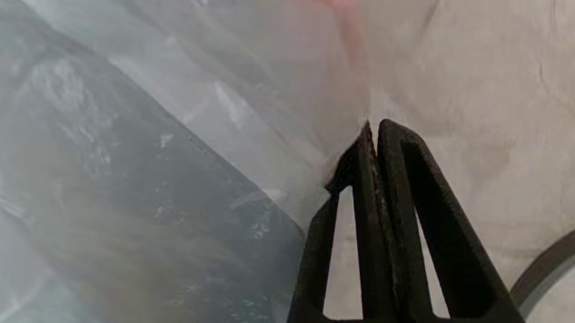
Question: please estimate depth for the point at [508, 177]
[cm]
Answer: 36.9

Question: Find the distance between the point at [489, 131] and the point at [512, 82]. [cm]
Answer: 3.4

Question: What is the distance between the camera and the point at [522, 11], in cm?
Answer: 33.6

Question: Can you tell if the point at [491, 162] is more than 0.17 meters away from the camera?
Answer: Yep

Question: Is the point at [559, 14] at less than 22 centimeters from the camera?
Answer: Nope

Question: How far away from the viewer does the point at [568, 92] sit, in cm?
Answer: 34.7

